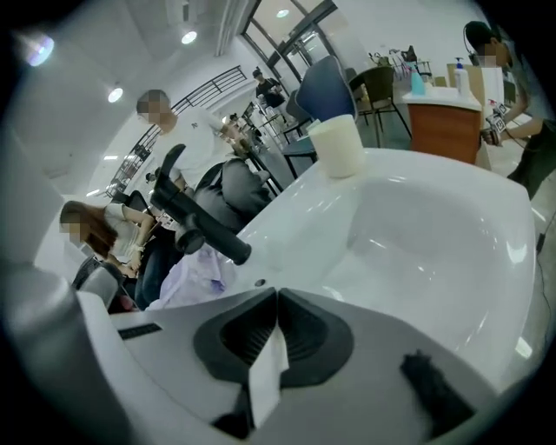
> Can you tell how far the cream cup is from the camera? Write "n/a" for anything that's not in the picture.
18.0 cm.
